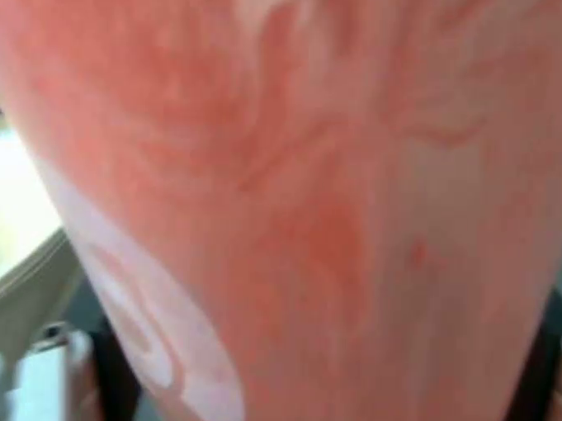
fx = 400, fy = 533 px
The camera is separated from the spot at (12,228) by 247 mm.
From the camera's viewpoint, the closer of the spot at (16,219) and the spot at (24,338) is the spot at (24,338).
The estimated distance from the spot at (16,196) to the spot at (19,319) is 93 mm.
The depth at the spot at (16,196) is 248 mm.
The estimated distance from the spot at (51,309) to the spot at (12,228) is 75 mm.
